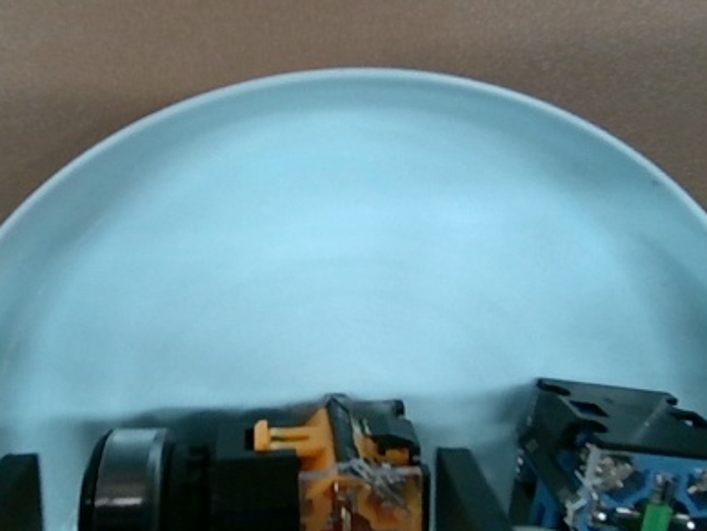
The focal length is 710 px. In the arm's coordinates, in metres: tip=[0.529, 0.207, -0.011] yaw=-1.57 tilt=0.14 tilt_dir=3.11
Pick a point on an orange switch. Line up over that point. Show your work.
Orange switch: pixel (289, 522)
Where the gripper would land: (241, 468)
Gap right in the picture ≈ 0.011 m
Gap up in the picture ≈ 0.010 m (as if seen from straight overhead; perspective puts the point's pixel below the landing spot)
Picture right, in the arm's axes = (cos(yaw), sin(yaw)) = (cos(-1.57), sin(-1.57)) = (0.001, -1.000)
Picture up, in the arm's axes = (-sin(yaw), cos(yaw)) = (1.000, 0.001)
Move = gap right × picture right + gap up × picture up = 0.011 × (0.001, -1.000) + 0.010 × (1.000, 0.001) = (0.010, -0.011) m
Target = tip + move = (0.529, 0.207) + (0.010, -0.011) = (0.539, 0.196) m
Distance to move = √(0.010² + (-0.011)²) = 0.015 m
Lined up before moving (within 0.02 m)? 0.015 < 0.02, so yes
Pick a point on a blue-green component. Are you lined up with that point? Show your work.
Blue-green component: pixel (644, 495)
Where the gripper would land: (241, 468)
Gap right in the picture ≈ 0.079 m
Gap up in the picture ≈ 0.012 m (as if seen from straight overhead; perspective puts the point's pixel below the landing spot)
Picture right, in the arm's axes = (cos(yaw), sin(yaw)) = (cos(-1.57), sin(-1.57)) = (0.001, -1.000)
Picture up, in the arm's axes = (-sin(yaw), cos(yaw)) = (1.000, 0.001)
Move = gap right × picture right + gap up × picture up = 0.079 × (0.001, -1.000) + 0.012 × (1.000, 0.001) = (0.012, -0.079) m
Target = tip + move = (0.529, 0.207) + (0.012, -0.079) = (0.541, 0.128) m
Distance to move = √(0.012² + (-0.079)²) = 0.080 m
Lined up (within 0.02 m)? 0.080 ≥ 0.02, so no
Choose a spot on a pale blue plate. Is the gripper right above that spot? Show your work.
Pale blue plate: pixel (317, 231)
Where the gripper would land: (241, 468)
Gap right in the picture ≈ 0.018 m
Gap up in the picture ≈ 0.059 m
Picture right, in the arm's axes = (cos(yaw), sin(yaw)) = (cos(-1.57), sin(-1.57)) = (0.001, -1.000)
Picture up, in the arm's axes = (-sin(yaw), cos(yaw)) = (1.000, 0.001)
Move = gap right × picture right + gap up × picture up = 0.018 × (0.001, -1.000) + 0.059 × (1.000, 0.001) = (0.059, -0.018) m
Target = tip + move = (0.529, 0.207) + (0.059, -0.018) = (0.588, 0.189) m
Distance to move = √(0.059² + (-0.018)²) = 0.062 m
Lined up (within 0.02 m)? 0.062 ≥ 0.02, so no
